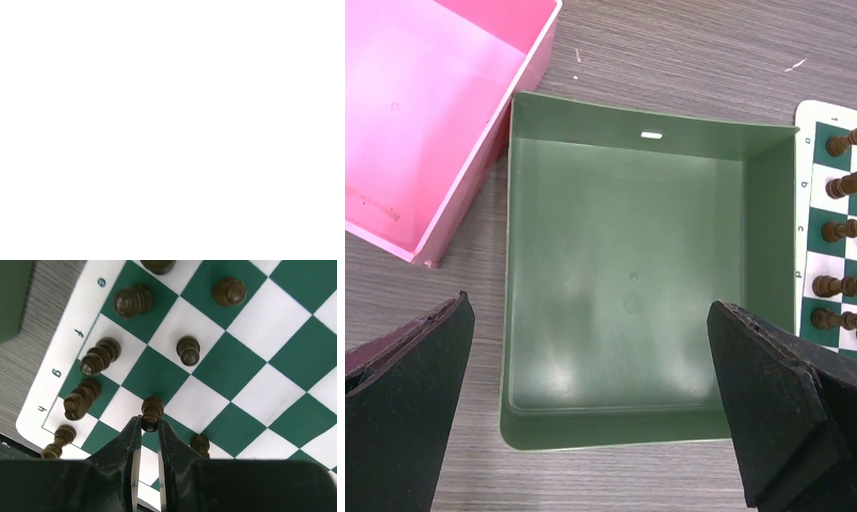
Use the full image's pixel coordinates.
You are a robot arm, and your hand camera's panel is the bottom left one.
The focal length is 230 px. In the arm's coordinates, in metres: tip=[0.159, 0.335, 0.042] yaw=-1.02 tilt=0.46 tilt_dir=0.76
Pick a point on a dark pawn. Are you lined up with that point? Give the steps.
Dark pawn: pixel (150, 410)
Where the gripper would land: (149, 425)
Offset right in the image ≈ 0.001 m
Offset up in the image ≈ 0.009 m
Image right, in the arm's axes = (cos(yaw), sin(yaw)) = (cos(-1.02), sin(-1.02)) = (0.523, -0.852)
Image up, in the arm's axes = (-sin(yaw), cos(yaw)) = (0.852, 0.523)
Move = offset right · image right + offset up · image up = 0.001 · (0.523, -0.852) + 0.009 · (0.852, 0.523) = (0.008, 0.004) m
New position = tip + move = (0.159, 0.335) + (0.008, 0.004) = (0.167, 0.339) m
Distance to move = √(0.008² + 0.004²) = 0.009 m
Lined up (within 0.02 m)? 0.009 < 0.02, so yes
